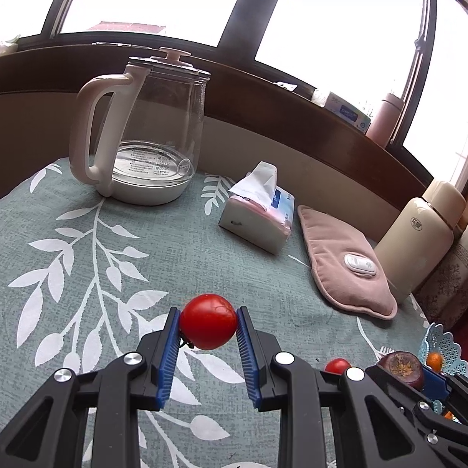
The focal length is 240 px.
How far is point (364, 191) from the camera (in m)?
0.490
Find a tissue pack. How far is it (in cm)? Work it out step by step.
Pixel: (265, 224)
Edge pixels: (231, 188), (292, 220)
Size in pixels = sqrt((292 - 231)^2 + (220 - 188)^2) = 69 px
Real size ≈ 9.1 cm
Depth = focal length * real size / size in pixels = 240 * 9.1 / 69 = 31.7 cm
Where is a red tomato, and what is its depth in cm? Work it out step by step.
Pixel: (207, 321)
Edge pixels: (189, 340), (228, 301)
Size in pixels = sqrt((228 - 189)^2 + (340 - 301)^2) = 55 px
Real size ≈ 2.7 cm
Depth = focal length * real size / size in pixels = 240 * 2.7 / 55 = 11.8 cm
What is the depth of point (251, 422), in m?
0.142
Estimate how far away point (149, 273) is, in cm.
21.4
